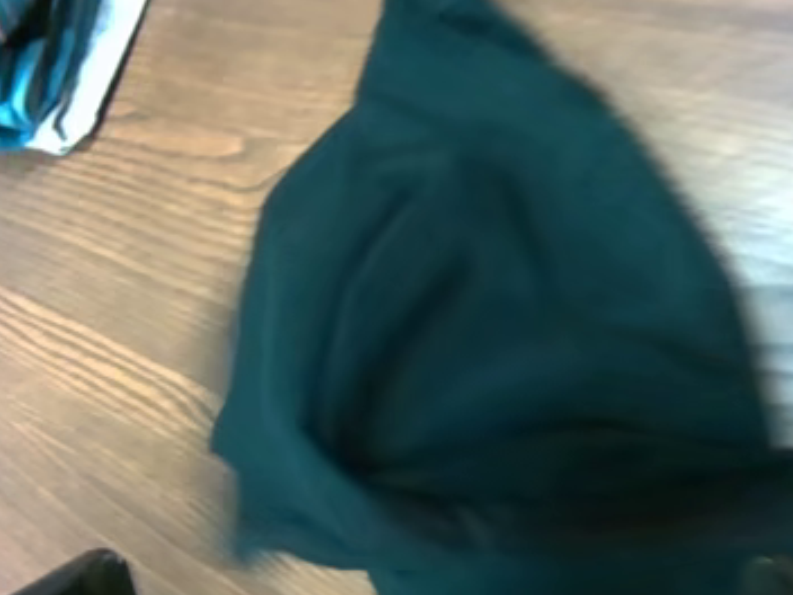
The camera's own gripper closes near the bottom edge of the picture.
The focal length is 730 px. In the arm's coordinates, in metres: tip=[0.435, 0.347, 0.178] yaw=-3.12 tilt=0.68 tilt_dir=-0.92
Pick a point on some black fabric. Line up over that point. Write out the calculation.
Black fabric: at (492, 436)
Going straight down, the gripper lands at: (650, 475)
Offset right in the picture ≈ -0.054 m
Offset up in the picture ≈ 0.012 m
Picture right, in the arm's axes = (cos(yaw), sin(yaw)) = (cos(-3.12), sin(-3.12)) = (-1.000, -0.022)
Picture up, in the arm's axes = (-sin(yaw), cos(yaw)) = (0.022, -1.000)
Move = offset right * picture right + offset up * picture up = -0.054 * (-1.000, -0.022) + 0.012 * (0.022, -1.000) = (0.054, -0.011) m
Goal = tip + move = (0.435, 0.347) + (0.054, -0.011) = (0.489, 0.336) m
Distance to move = sqrt(0.054^2 + (-0.011)^2) = 0.055 m
Lined up already (within 0.02 m)? 0.055 >= 0.02, so no
